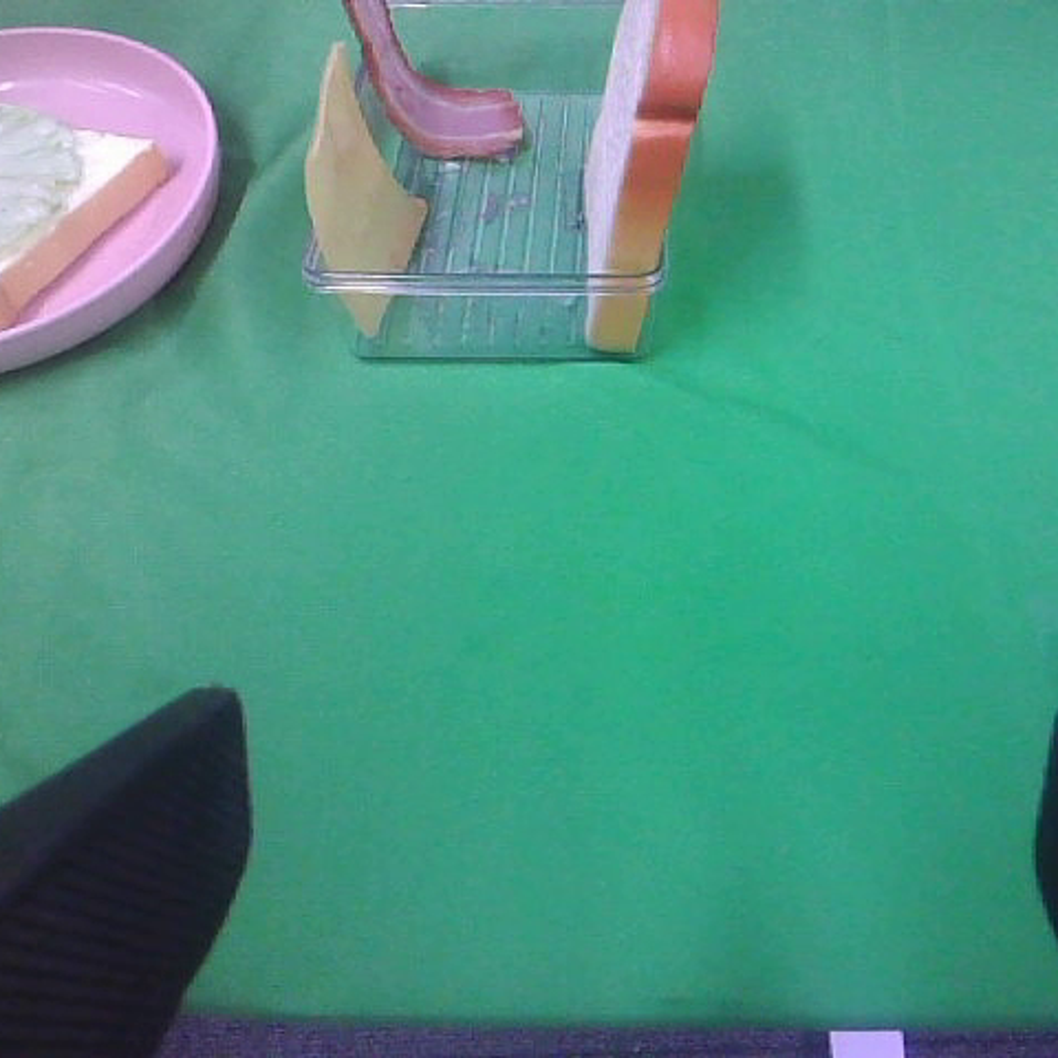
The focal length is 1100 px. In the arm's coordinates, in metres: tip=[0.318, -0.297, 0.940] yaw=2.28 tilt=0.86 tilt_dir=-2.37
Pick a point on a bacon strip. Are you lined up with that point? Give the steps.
Bacon strip: at (450, 122)
Where the gripper would land, going straight down: (685, 966)
Gap right in the image ≈ -0.102 m
Gap up in the image ≈ 0.359 m
Image right, in the arm's axes = (cos(yaw), sin(yaw)) = (cos(2.28), sin(2.28)) = (-0.651, 0.759)
Image up, in the arm's axes = (-sin(yaw), cos(yaw)) = (-0.759, -0.651)
Move = gap right · image right + gap up · image up = -0.102 · (-0.651, 0.759) + 0.359 · (-0.759, -0.651) = (-0.206, -0.311) m
Goal = tip + move = (0.318, -0.297) + (-0.206, -0.311) = (0.112, -0.608) m
Length of the move = √((-0.206)² + (-0.311)²) = 0.373 m
Lined up (within 0.02 m)? 0.373 ≥ 0.02, so no
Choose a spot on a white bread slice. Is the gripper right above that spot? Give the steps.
White bread slice: at (662, 56)
Where the gripper would land, going straight down: (685, 966)
Gap right in the image ≈ -0.002 m
Gap up in the image ≈ 0.251 m
Image right, in the arm's axes = (cos(yaw), sin(yaw)) = (cos(2.28), sin(2.28)) = (-0.651, 0.759)
Image up, in the arm's axes = (-sin(yaw), cos(yaw)) = (-0.759, -0.651)
Move = gap right · image right + gap up · image up = -0.002 · (-0.651, 0.759) + 0.251 · (-0.759, -0.651) = (-0.189, -0.165) m
Goal = tip + move = (0.318, -0.297) + (-0.189, -0.165) = (0.129, -0.462) m
Length of the move = √((-0.189)² + (-0.165)²) = 0.251 m
Lined up (within 0.02 m)? 0.251 ≥ 0.02, so no
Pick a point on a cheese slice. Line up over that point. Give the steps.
Cheese slice: at (369, 221)
Where the gripper would land, going straight down: (685, 966)
Gap right in the image ≈ -0.120 m
Gap up in the image ≈ 0.270 m
Image right, in the arm's axes = (cos(yaw), sin(yaw)) = (cos(2.28), sin(2.28)) = (-0.651, 0.759)
Image up, in the arm's axes = (-sin(yaw), cos(yaw)) = (-0.759, -0.651)
Move = gap right · image right + gap up · image up = -0.120 · (-0.651, 0.759) + 0.270 · (-0.759, -0.651) = (-0.127, -0.267) m
Goal = tip + move = (0.318, -0.297) + (-0.127, -0.267) = (0.191, -0.564) m
Length of the move = √((-0.127)² + (-0.267)²) = 0.296 m
Lined up before the move (within 0.02 m)? 0.296 ≥ 0.02, so no
